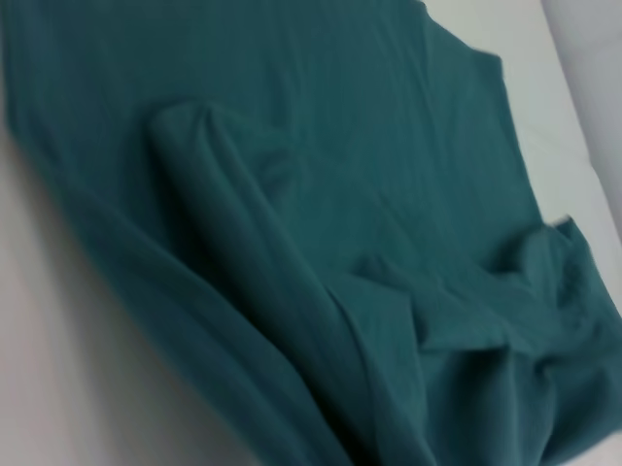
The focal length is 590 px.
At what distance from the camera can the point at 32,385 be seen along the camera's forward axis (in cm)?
20.7

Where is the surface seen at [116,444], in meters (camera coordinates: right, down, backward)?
(-0.069, 0.076, -0.218)

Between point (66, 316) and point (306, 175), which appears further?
point (306, 175)

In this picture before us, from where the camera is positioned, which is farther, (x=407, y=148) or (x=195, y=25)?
(x=407, y=148)

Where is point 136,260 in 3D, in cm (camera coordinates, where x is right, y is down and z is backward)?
(-6.8, 0.9, -23.9)

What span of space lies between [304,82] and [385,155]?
0.277 ft

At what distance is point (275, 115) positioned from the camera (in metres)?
0.346

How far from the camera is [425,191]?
0.449m

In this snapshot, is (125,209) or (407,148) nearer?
(125,209)

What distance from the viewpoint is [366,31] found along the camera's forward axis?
46.2 cm

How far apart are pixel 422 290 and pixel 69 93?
24.4cm

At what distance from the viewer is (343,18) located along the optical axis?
441mm

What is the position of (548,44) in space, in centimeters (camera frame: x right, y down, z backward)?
(36.4, -29.0, -89.5)

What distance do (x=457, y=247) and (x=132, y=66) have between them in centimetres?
28.0

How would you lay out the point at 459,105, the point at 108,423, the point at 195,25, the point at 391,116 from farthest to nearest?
the point at 459,105
the point at 391,116
the point at 195,25
the point at 108,423

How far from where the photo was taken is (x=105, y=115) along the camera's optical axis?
25.5 centimetres

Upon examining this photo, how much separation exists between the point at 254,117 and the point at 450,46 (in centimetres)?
32.7

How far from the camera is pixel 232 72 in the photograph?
1.076 ft

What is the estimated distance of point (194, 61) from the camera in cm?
30.7

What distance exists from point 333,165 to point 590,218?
510 millimetres

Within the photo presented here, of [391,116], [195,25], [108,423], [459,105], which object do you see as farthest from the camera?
[459,105]

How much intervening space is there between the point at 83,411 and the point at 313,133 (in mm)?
218

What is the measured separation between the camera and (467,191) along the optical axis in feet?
1.657
